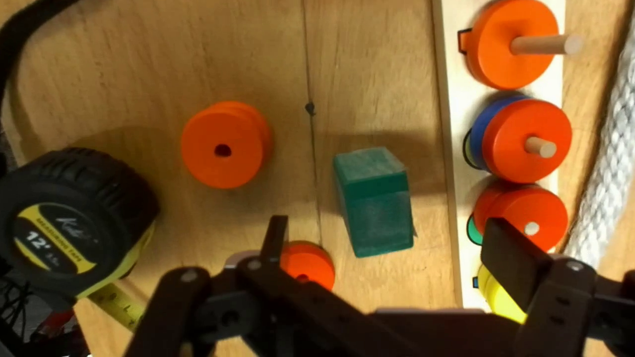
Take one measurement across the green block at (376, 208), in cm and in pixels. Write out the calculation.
Real size: about 5.0 cm
Edge pixels: (366, 149), (384, 253)
Apparent size = sqrt((384 - 366)^2 + (253 - 149)^2) = 106 px
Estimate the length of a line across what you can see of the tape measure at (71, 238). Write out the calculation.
Real size: about 7.6 cm
Edge pixels: (60, 309), (86, 149)
Apparent size = sqrt((86 - 60)^2 + (309 - 149)^2) = 162 px
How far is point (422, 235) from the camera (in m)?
0.210
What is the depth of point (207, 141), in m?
0.159
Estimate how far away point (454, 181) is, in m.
0.187
